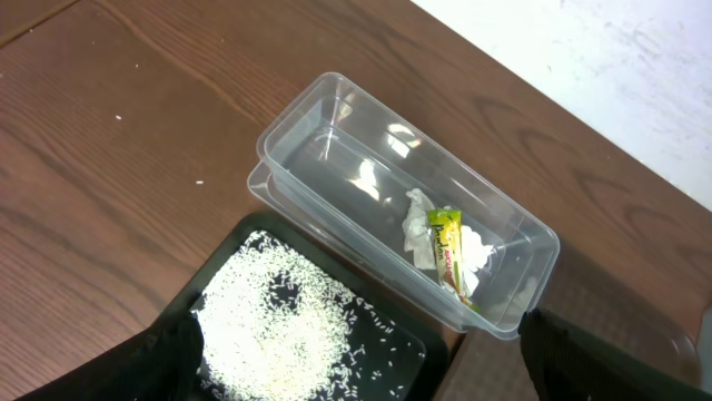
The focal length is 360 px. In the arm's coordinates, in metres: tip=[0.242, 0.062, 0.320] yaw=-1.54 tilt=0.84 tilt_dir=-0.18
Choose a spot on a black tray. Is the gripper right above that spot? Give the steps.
Black tray: pixel (416, 372)
Spot straight below the gripper: (286, 335)
Gap right in the image ≈ 0.149 m
Gap up in the image ≈ -0.039 m
Image right, in the arm's axes = (cos(yaw), sin(yaw)) = (cos(-1.54), sin(-1.54)) = (0.031, -1.000)
Image up, in the arm's axes = (-sin(yaw), cos(yaw)) = (1.000, 0.031)
Move = gap right × image right + gap up × image up = 0.149 × (0.031, -1.000) + (-0.039) × (1.000, 0.031) = (-0.034, -0.150) m
Target = tip + move = (0.242, 0.062) + (-0.034, -0.150) = (0.208, -0.088) m
Length of the move = √((-0.034)² + (-0.150)²) = 0.154 m
Lined up (within 0.02 m)? 0.154 ≥ 0.02, so no
